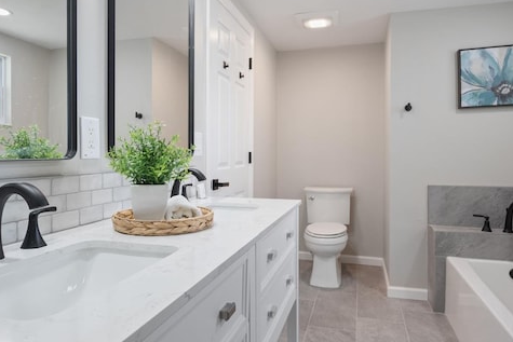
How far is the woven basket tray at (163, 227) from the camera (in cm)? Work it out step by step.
Endpoints: (111, 222), (213, 220)
Actual size ≈ 29.8 cm
Size in pixels = √((213 − 111)² + (222 − 220)²) = 102 px
Focal length ≈ 360 px
Distance from the camera = focal length × actual size ÷ size in pixels = 360 × 29.8 ÷ 102 = 105.2 cm
